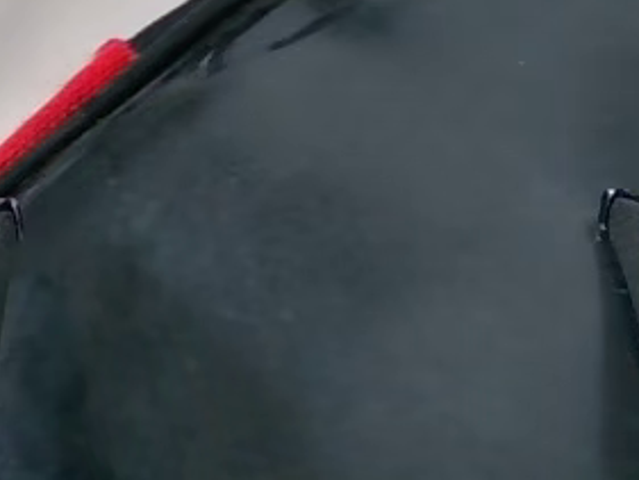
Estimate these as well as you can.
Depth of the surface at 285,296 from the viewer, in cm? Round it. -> Somewhere near 11 centimetres.
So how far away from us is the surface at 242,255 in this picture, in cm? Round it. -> 11 centimetres from the camera.
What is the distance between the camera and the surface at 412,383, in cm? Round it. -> I'd estimate 10 centimetres.
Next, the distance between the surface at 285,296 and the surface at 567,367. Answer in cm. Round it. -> Straight line: 3 centimetres.
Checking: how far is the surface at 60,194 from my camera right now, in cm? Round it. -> It's about 11 centimetres away.
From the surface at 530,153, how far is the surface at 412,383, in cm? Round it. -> Approximately 3 centimetres.
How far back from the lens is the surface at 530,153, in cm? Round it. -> It's about 11 centimetres away.
